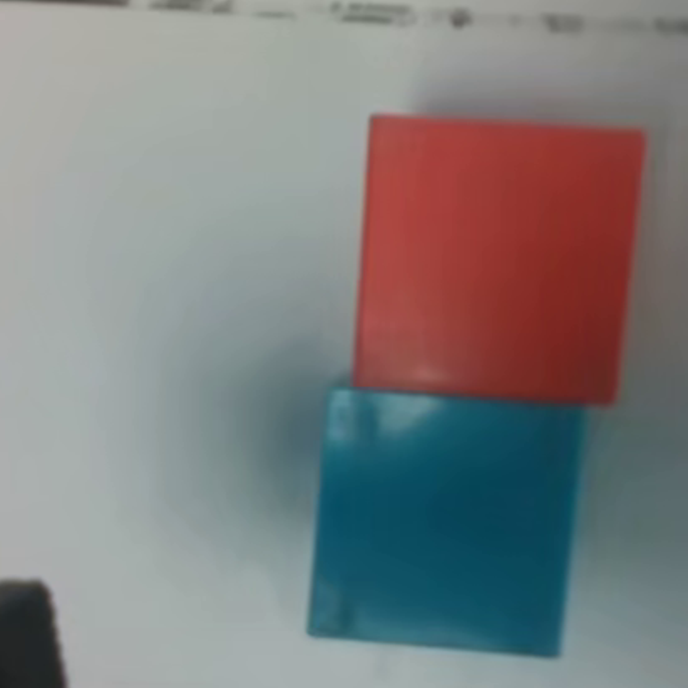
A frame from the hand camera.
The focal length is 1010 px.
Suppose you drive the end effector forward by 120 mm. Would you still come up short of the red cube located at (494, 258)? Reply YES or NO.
NO.
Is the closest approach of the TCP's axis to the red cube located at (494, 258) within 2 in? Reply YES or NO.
YES.
